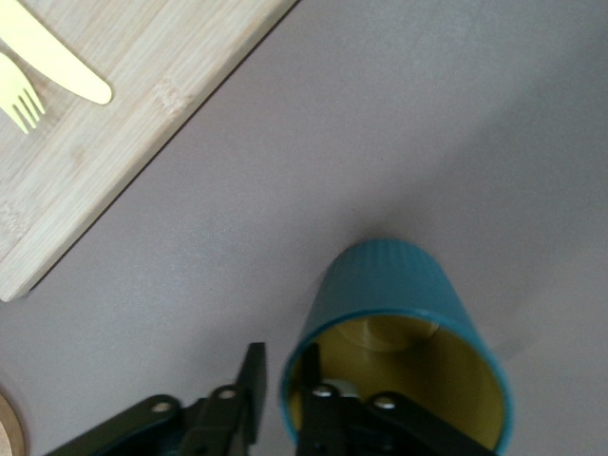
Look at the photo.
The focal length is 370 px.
Q: How far is the dark teal cup near (389, 275) from where the picture was taken? Reply in plain English.
A: It's 6.1 in away.
Q: Estimate the distance between the camera and the point at (456, 379). Reply in plain English.
A: Depth: 6.7 in.
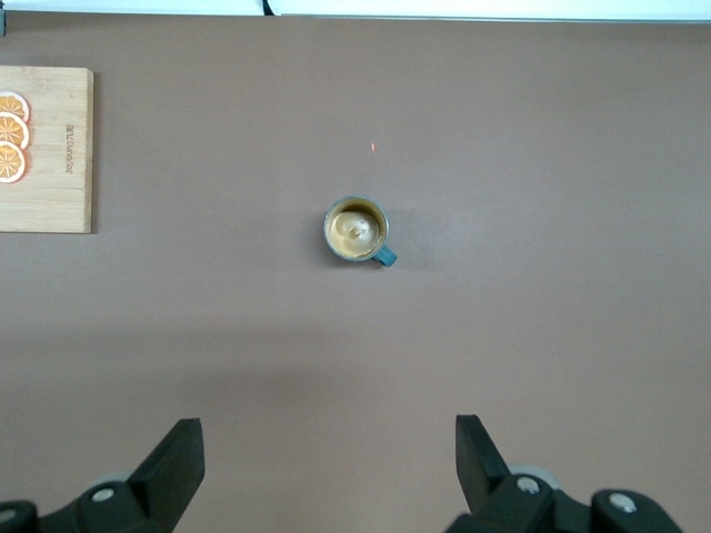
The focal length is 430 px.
Q: How far is the point at (586, 351) from where the picture was taken? Reply in plain English.
A: It's 25.2 in away.
Q: Estimate the distance between the camera and the point at (294, 278). Reply in plain English.
A: Depth: 25.0 in.
